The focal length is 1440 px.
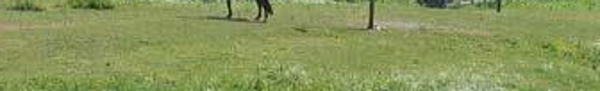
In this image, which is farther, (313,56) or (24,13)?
(24,13)

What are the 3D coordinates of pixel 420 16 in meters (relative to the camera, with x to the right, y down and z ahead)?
(5.42, -1.29, 65.19)

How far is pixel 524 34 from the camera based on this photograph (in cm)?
5761

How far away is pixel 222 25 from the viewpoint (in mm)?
53486

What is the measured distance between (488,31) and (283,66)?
18316mm

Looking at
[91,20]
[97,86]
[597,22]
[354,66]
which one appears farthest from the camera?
[597,22]

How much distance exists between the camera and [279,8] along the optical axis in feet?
223

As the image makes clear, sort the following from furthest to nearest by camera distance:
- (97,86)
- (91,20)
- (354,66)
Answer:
(91,20) → (354,66) → (97,86)

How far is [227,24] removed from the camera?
54398mm

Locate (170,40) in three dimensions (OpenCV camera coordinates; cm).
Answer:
(-432, -18, 4809)

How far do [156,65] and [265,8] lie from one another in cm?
1514

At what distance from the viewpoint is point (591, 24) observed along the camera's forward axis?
67646mm

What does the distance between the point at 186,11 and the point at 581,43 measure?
16.9 m

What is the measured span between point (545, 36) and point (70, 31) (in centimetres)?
1915

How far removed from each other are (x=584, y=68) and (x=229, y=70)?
1325 centimetres

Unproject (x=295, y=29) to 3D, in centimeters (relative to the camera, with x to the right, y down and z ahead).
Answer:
(-17, -60, 5356)

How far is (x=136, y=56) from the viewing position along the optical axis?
143 ft

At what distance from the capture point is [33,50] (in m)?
44.6

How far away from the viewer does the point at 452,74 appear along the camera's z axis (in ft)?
142

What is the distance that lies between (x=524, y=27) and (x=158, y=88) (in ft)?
91.7

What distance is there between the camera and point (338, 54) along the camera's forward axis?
154 feet

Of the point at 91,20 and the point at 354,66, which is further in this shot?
the point at 91,20

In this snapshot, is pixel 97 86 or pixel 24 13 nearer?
pixel 97 86
